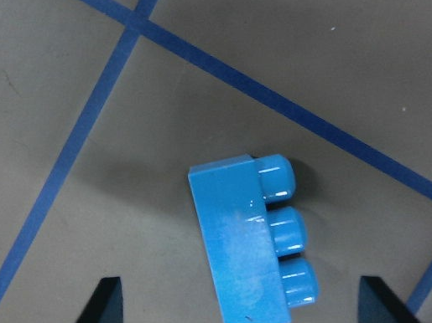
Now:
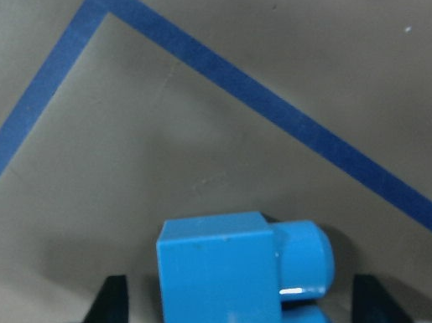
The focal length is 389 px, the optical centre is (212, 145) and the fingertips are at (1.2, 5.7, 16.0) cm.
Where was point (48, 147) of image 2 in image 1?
[111, 124]
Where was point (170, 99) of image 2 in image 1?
[185, 87]
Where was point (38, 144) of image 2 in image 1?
[105, 122]
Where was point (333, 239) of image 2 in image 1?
[294, 164]
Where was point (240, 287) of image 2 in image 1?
[239, 194]
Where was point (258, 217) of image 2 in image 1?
[247, 156]
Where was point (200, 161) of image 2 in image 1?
[207, 125]
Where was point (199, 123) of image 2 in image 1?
[204, 101]
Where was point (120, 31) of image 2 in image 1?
[149, 46]
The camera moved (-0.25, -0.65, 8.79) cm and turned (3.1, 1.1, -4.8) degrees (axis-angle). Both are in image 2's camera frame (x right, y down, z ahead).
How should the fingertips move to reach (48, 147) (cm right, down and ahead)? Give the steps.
Match in image 1: (111, 124)
Lens distortion: small
With the camera's turn undone = (111, 124) rotated by (-3.1, -1.1, 4.8) degrees = (104, 136)
Disparity in x = 104 - 48 = 56 px
Pixels from centre = 104 - 212 = -108 px
Depth = (focal length × move right - pixels from centre × move ahead) / disparity = (389 × (-0.25) - (-108) × 8.79) / 56 = (-97.25 - (-949.32)) / 56 = 852.07 / 56 = 15.2 cm
Right of the camera = (x - centre x) × depth / focal length = (48 - 212) × 15.2 / 389 = -6.4 cm
Down from the camera = (y - centre y) × depth / focal length = (147 - 145) × 15.2 / 389 = 0.1 cm
Offset = (right, down, depth) - fingertips = (-6.4, 0.1, 15.2) - (1.2, 5.7, 16.0) = (-7.6, -5.6, -0.8) cm
Between the fingers? no
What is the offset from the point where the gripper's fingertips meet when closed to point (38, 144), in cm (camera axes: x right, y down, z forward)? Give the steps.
Match in image 1: (105, 122)
Lens distortion: small
With the camera's turn undone = (105, 122) rotated by (-3.1, -1.1, 4.8) degrees = (99, 134)
Disparity in x = 99 - 38 = 61 px
Pixels from centre = 99 - 212 = -113 px
Depth = (focal length × move right - pixels from centre × move ahead) / disparity = (389 × (-0.25) - (-113) × 8.79) / 61 = (-97.25 - (-993.27)) / 61 = 896.02 / 61 = 14.7 cm
Right of the camera = (x - centre x) × depth / focal length = (38 - 212) × 14.7 / 389 = -6.6 cm
Down from the camera = (y - centre y) × depth / focal length = (144 - 145) × 14.7 / 389 = 0.0 cm
Offset = (right, down, depth) - fingertips = (-6.6, 0.0, 14.7) - (1.2, 5.7, 16.0) = (-7.8, -5.7, -1.3) cm
Between the fingers? no
